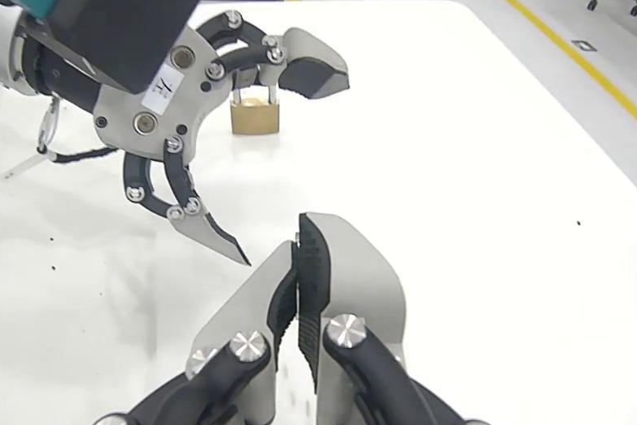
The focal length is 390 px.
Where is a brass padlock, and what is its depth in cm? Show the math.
Location: (253, 116)
Endpoints: (231, 110), (278, 110)
Size in the image = 278 - 231 = 47 px
True size ≈ 4.3 cm
Depth = focal length × true size / size in the image = 390 × 4.3 / 47 = 35.7 cm
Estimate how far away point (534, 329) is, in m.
0.26
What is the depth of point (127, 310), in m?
0.26
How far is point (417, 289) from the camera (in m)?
0.28
